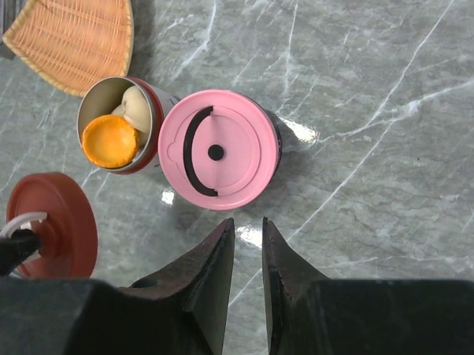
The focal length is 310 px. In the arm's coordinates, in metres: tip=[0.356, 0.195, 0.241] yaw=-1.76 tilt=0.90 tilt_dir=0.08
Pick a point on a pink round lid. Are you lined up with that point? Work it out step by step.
Pink round lid: pixel (219, 149)
Spot straight below the gripper: (318, 198)
Error right in the image ≈ -0.085 m
Error up in the image ≈ 0.053 m
Image right, in the arm's axes = (cos(yaw), sin(yaw)) = (cos(-1.76), sin(-1.76)) = (-0.188, -0.982)
Image up, in the arm's axes = (-sin(yaw), cos(yaw)) = (0.982, -0.188)
Move = error right × image right + error up × image up = -0.085 × (-0.188, -0.982) + 0.053 × (0.982, -0.188) = (0.068, 0.074) m
Target = tip + move = (0.356, 0.195) + (0.068, 0.074) = (0.424, 0.269) m
Distance to move = √(0.068² + 0.074²) = 0.100 m
Lined up (within 0.02 m)? 0.100 ≥ 0.02, so no
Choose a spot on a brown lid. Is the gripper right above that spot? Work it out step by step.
Brown lid: pixel (67, 234)
Spot straight below the gripper: (318, 198)
Error right in the image ≈ -0.192 m
Error up in the image ≈ -0.025 m
Image right, in the arm's axes = (cos(yaw), sin(yaw)) = (cos(-1.76), sin(-1.76)) = (-0.188, -0.982)
Image up, in the arm's axes = (-sin(yaw), cos(yaw)) = (0.982, -0.188)
Move = error right × image right + error up × image up = -0.192 × (-0.188, -0.982) + (-0.025) × (0.982, -0.188) = (0.012, 0.193) m
Target = tip + move = (0.356, 0.195) + (0.012, 0.193) = (0.368, 0.388) m
Distance to move = √(0.012² + 0.193²) = 0.193 m
Lined up (within 0.02 m)? 0.193 ≥ 0.02, so no
